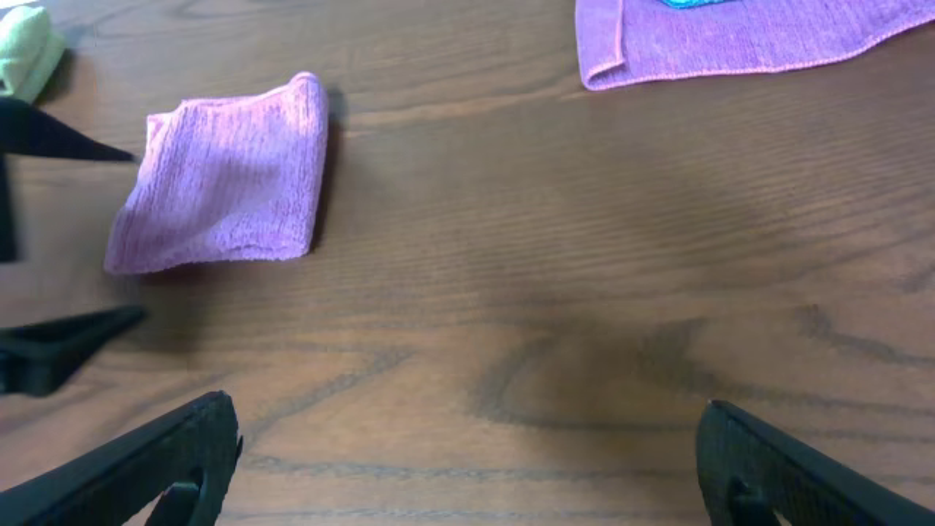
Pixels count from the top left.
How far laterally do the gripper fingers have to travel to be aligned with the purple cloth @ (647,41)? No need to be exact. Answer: 0.13 m to the right
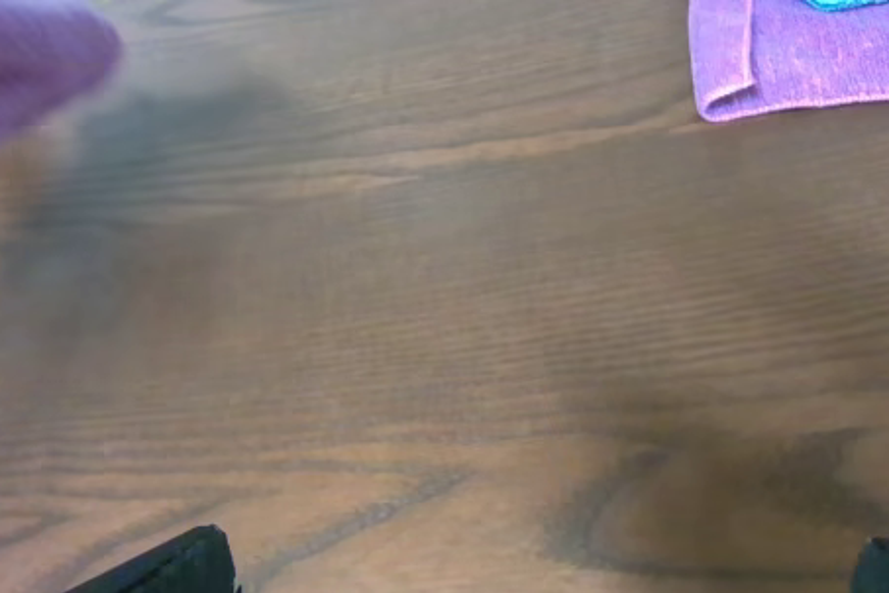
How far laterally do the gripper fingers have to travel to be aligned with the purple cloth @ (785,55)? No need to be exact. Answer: 0.13 m to the right
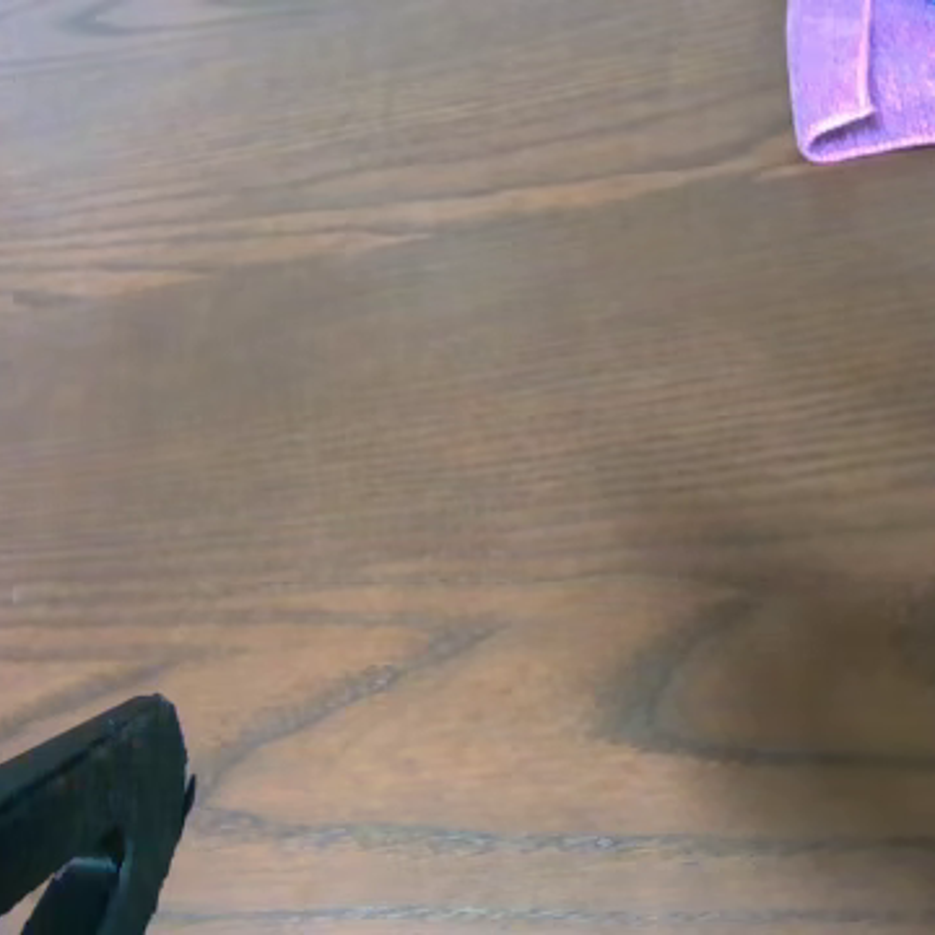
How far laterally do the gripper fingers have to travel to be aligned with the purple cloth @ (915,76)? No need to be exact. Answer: 0.13 m to the right
